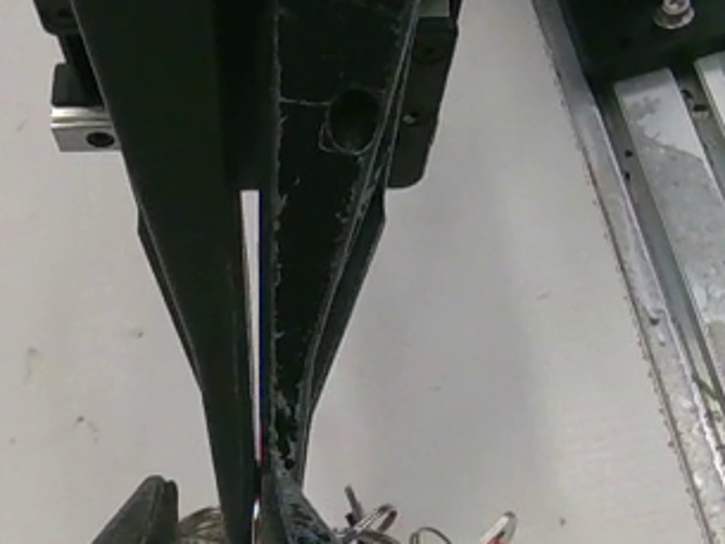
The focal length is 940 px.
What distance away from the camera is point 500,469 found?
0.32m

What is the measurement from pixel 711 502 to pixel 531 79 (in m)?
0.18

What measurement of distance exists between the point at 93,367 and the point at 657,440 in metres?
0.21

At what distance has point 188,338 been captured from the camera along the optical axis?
150 mm

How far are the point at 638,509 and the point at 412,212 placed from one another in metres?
0.14

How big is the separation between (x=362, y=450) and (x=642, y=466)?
0.306ft

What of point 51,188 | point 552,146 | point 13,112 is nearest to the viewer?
point 552,146

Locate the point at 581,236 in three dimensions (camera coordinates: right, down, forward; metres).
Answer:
(0.079, -0.012, 0.360)

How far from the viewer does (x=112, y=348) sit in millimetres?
377

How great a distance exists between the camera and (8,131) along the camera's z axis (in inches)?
17.66

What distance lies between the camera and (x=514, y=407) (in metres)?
0.33

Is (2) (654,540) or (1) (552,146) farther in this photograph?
(1) (552,146)

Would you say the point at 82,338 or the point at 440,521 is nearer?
the point at 440,521

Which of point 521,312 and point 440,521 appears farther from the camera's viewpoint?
point 521,312

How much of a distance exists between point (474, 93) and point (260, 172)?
27.1 centimetres

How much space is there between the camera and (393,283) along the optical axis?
365 millimetres

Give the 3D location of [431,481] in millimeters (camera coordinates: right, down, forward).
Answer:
(24, 73, 325)

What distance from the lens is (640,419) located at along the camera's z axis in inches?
12.73

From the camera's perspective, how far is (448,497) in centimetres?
32.1

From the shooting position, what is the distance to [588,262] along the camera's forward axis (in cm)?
35.5

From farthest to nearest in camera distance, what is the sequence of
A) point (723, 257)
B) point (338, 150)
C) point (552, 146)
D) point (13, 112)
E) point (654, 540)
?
1. point (13, 112)
2. point (552, 146)
3. point (723, 257)
4. point (654, 540)
5. point (338, 150)

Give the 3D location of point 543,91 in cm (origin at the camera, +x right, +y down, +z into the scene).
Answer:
(7.0, -7.0, 39.4)

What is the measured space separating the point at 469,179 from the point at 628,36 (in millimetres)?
82
